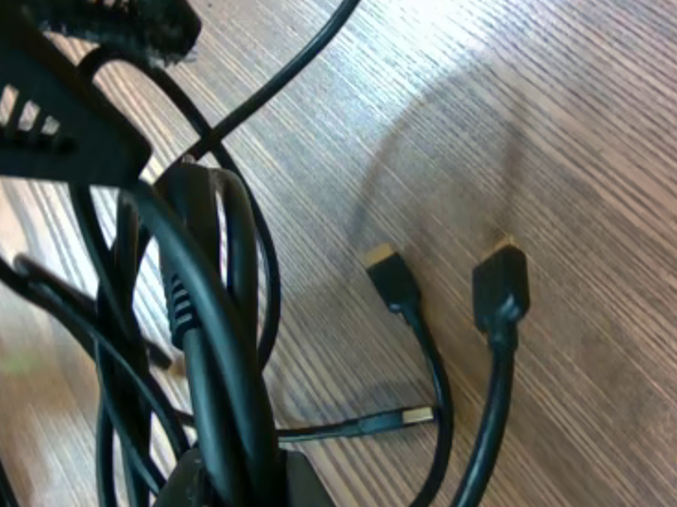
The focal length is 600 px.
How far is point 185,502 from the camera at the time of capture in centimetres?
7.2

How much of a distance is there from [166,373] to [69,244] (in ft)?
0.364

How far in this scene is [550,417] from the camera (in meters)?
0.225

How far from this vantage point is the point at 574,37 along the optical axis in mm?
236

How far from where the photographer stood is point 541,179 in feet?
0.772

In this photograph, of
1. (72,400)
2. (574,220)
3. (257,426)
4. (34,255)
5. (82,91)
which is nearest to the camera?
(257,426)

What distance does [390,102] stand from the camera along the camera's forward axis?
0.265 meters

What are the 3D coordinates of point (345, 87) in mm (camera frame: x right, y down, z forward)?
(2, -75, 275)

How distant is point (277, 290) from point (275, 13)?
13.9 centimetres

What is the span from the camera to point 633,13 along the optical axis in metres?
0.229

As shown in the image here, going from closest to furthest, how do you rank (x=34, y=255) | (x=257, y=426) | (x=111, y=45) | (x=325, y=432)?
(x=257, y=426), (x=111, y=45), (x=325, y=432), (x=34, y=255)

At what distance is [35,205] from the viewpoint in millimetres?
366

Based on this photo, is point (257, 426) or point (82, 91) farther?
point (82, 91)

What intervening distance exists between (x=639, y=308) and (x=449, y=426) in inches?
3.05

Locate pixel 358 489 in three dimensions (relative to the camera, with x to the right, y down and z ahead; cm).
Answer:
(0.8, 9.9, 25.2)

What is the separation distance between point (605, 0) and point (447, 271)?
11.3 centimetres

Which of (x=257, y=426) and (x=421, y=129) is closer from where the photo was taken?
(x=257, y=426)

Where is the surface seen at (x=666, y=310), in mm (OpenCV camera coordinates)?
(107, 19, 214)

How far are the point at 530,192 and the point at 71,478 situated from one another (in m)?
0.287

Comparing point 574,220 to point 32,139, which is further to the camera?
point 574,220

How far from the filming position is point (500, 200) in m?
0.241

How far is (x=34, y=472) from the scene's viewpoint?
34.1 centimetres

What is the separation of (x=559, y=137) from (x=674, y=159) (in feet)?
0.120
